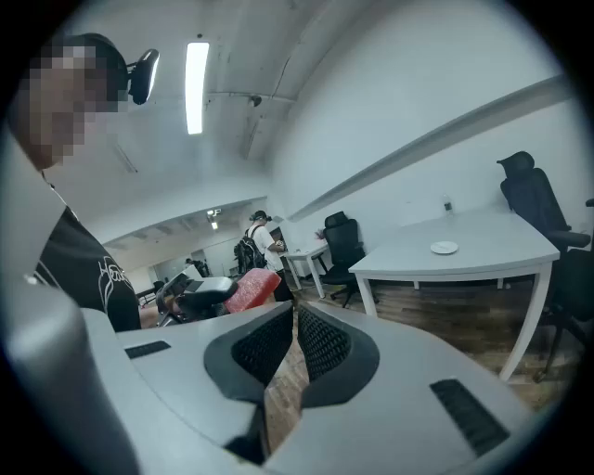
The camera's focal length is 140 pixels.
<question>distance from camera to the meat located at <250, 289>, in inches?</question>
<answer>5.8 in or so.</answer>
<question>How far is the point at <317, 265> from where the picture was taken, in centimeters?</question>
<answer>251.5 cm, roughly.</answer>
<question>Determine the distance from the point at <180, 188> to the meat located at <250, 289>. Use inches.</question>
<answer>It comes to 124.2 in.</answer>
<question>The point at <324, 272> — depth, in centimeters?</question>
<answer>244.3 cm.</answer>
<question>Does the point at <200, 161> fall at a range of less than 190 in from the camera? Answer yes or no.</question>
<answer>yes</answer>
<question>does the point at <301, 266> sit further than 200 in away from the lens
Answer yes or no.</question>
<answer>no</answer>
